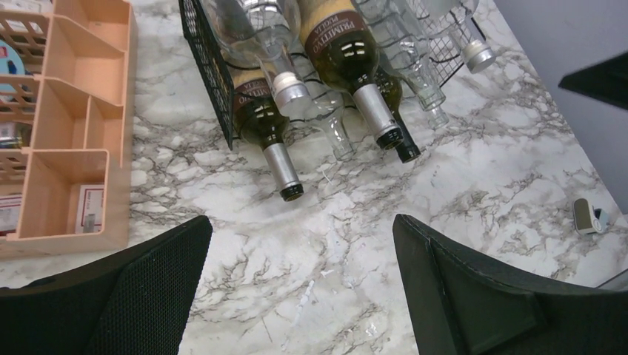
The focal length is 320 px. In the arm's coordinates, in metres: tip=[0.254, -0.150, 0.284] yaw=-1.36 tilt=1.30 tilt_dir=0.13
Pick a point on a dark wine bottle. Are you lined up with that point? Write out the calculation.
Dark wine bottle: pixel (389, 85)
Where the gripper would land if lowered straight down: (248, 283)
Error right in the image ≈ 0.172 m
Error up in the image ≈ 0.267 m
Image right, in the arm's axes = (cos(yaw), sin(yaw)) = (cos(-1.36), sin(-1.36)) = (0.209, -0.978)
Image up, in the arm's axes = (-sin(yaw), cos(yaw)) = (0.978, 0.209)
Move = error right × image right + error up × image up = 0.172 × (0.209, -0.978) + 0.267 × (0.978, 0.209) = (0.297, -0.112) m
New position = tip + move = (0.254, -0.150) + (0.297, -0.112) = (0.551, -0.262) m
Length of the move = √(0.297² + (-0.112)²) = 0.317 m
Lined up (within 0.02 m)? 0.317 ≥ 0.02, so no
